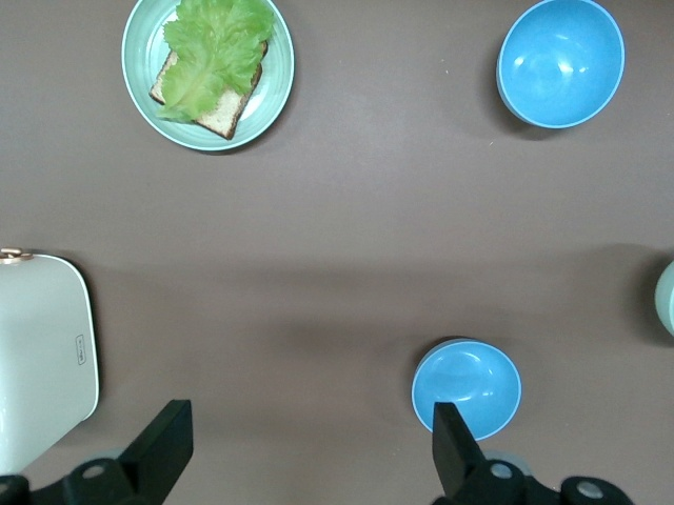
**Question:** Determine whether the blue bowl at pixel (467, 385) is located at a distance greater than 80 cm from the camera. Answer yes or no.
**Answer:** No.

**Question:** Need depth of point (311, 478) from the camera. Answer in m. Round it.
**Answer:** Its depth is about 0.58 m.

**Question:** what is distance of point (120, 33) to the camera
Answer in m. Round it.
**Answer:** Point (120, 33) sits about 0.49 m away.

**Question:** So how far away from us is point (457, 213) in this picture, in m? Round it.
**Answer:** Close to 0.52 m.

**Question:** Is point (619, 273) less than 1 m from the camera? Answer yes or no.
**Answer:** Yes.

